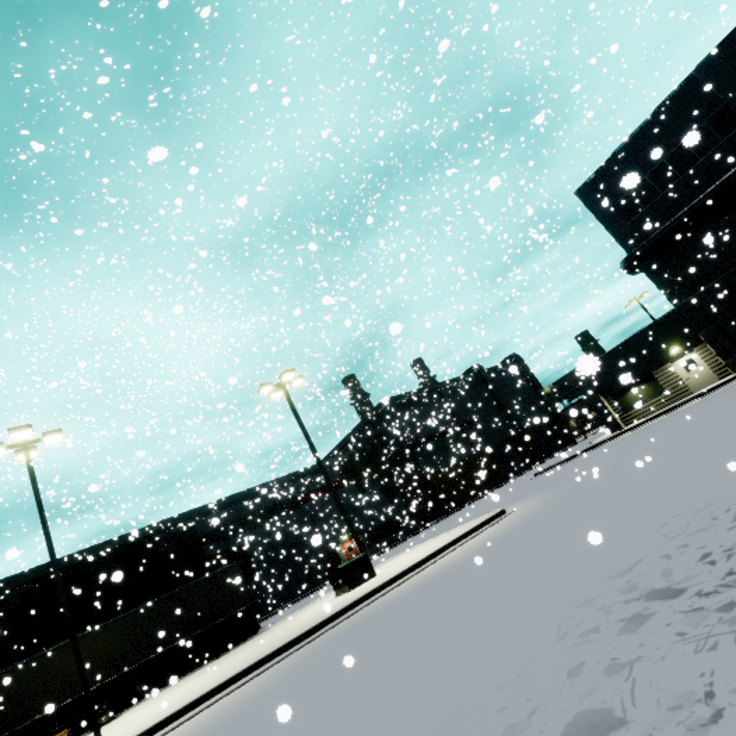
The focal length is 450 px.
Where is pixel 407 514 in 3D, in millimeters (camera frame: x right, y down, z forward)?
(4261, 16428, 49355)

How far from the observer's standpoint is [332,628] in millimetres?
12005

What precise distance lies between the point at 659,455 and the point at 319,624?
34.3 feet

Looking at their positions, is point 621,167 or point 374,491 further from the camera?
point 374,491

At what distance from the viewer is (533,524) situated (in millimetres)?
11995

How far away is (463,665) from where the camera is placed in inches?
183

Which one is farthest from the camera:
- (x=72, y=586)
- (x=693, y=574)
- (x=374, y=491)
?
(x=374, y=491)

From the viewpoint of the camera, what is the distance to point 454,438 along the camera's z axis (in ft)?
197

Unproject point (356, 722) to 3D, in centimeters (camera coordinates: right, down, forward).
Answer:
(-14, 375, 455)

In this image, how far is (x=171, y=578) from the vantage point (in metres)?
26.2

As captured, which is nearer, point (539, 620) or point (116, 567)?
point (539, 620)

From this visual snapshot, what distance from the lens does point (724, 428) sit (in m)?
11.4

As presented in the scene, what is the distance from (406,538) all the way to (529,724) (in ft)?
147

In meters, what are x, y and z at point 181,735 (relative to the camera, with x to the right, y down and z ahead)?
(-3.73, 7.35, 8.37)

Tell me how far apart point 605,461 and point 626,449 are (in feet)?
3.21

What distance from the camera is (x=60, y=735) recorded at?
12408 millimetres

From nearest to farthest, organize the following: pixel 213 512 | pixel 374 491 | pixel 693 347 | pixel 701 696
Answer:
pixel 701 696 → pixel 693 347 → pixel 213 512 → pixel 374 491

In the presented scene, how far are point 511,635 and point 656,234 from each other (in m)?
29.9

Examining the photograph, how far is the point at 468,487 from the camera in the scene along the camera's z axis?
56.5 m

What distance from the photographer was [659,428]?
20.7 meters

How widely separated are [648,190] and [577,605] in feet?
104

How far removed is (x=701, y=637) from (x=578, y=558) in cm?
364
